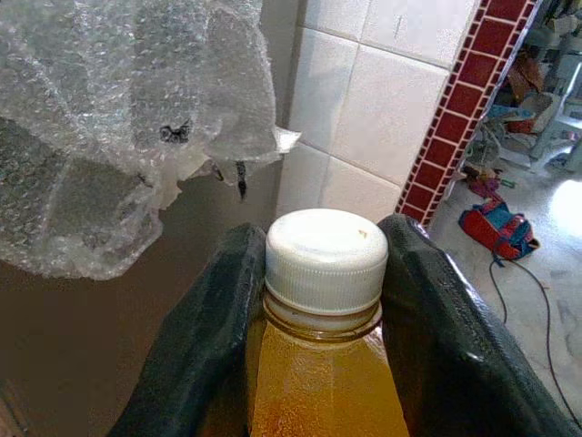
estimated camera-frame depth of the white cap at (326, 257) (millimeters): 74
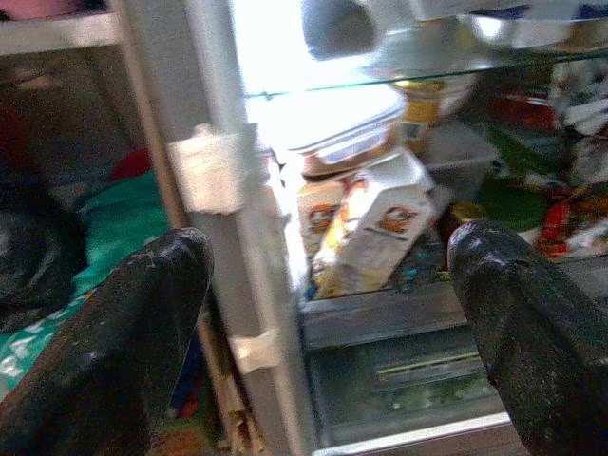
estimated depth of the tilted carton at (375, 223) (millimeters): 405
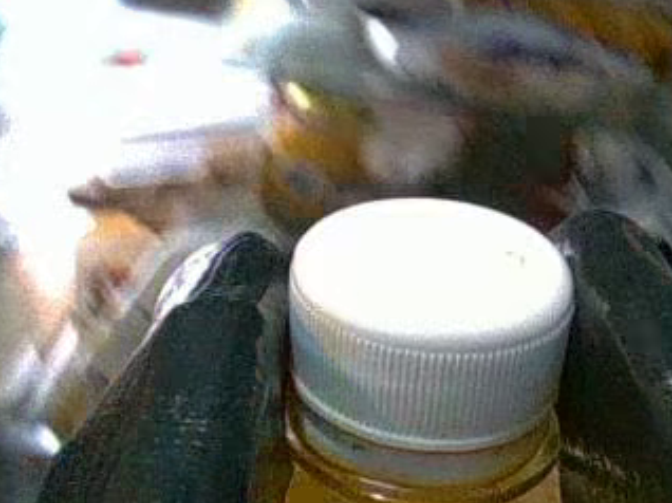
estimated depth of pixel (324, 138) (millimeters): 566
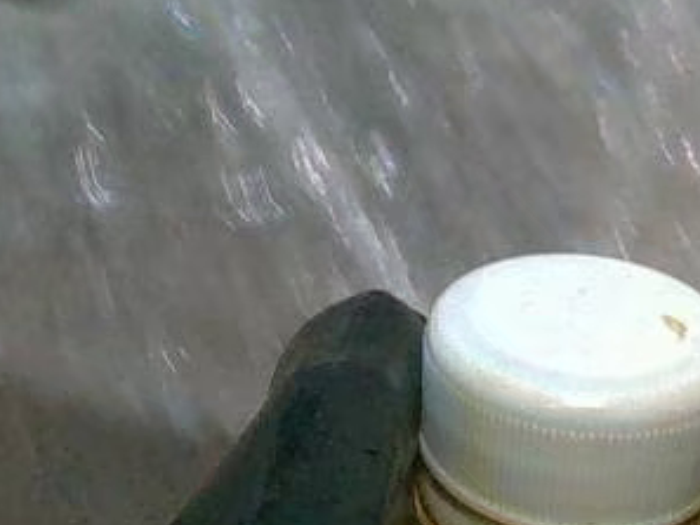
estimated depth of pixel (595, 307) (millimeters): 80
